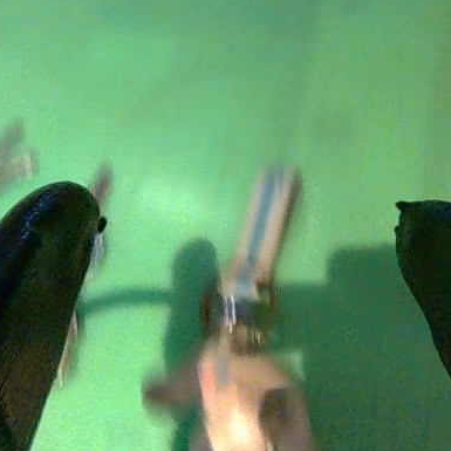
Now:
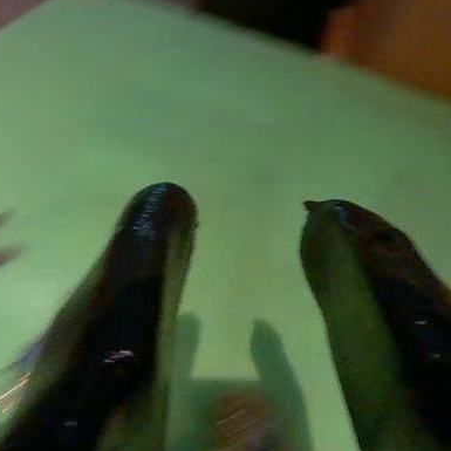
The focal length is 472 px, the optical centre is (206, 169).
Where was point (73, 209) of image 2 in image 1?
[96, 100]
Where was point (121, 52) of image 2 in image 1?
out of view
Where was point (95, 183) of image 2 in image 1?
[116, 68]
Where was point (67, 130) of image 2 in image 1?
[84, 22]
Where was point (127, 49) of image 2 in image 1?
out of view
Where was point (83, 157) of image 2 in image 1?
[102, 45]
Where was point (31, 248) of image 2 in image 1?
[59, 147]
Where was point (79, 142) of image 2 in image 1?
[96, 31]
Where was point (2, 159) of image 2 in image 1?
[25, 68]
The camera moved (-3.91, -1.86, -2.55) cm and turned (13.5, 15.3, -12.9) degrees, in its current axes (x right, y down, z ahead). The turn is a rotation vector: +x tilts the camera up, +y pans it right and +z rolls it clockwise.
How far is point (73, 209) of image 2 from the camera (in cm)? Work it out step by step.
Match in image 1: (96, 100)
Lens distortion: small
Without the rotation = (96, 100) rotated by (-13.5, -15.3, 12.9) degrees = (-38, 170)
Disparity in x = -38 − 73 = -111 px
Pixels from centre = -38 − 206 = -244 px
Depth = (focal length × move right − pixels from centre × move ahead) / disparity = (472 × (-3.91) − (-244) × (-2.55)) / (-111) = (-1845.52 − 622.2) / (-111) = -2467.72 / (-111) = 22.2 cm
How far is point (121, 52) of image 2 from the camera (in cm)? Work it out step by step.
Match in image 1: out of view, so can't triangulate
Estimated depth ≈ 34.0 cm
